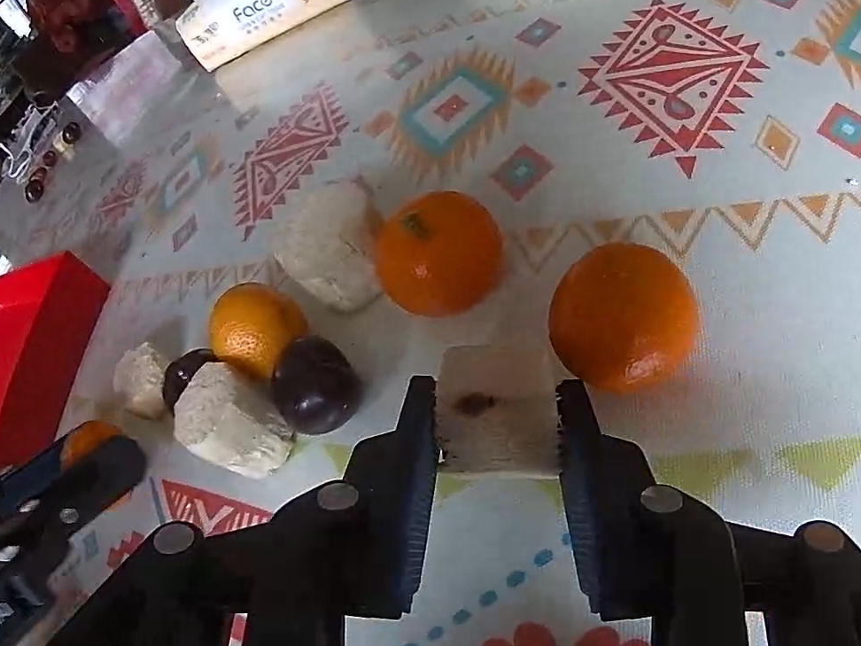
[request] The orange located at 624,318 — how wide is it in reality? Reply in plain English.
[reply] For the orange located at 624,318, the width is 1.3 inches.
[request] Quick one: depth of the red box located at 28,361? Reply in plain English.
[reply] Judging by eye, the red box located at 28,361 is 8.0 inches from the camera.
[request] Estimate the distance from the camera to the orange located at 624,318. Reply in plain English.
[reply] Judging by eye, the orange located at 624,318 is 4.5 inches from the camera.
[request] Give the 3D distance separating the red box located at 28,361 and the orange located at 624,318. Reply in plain English.
[reply] The straight-line distance between the red box located at 28,361 and the orange located at 624,318 is 11.3 inches.
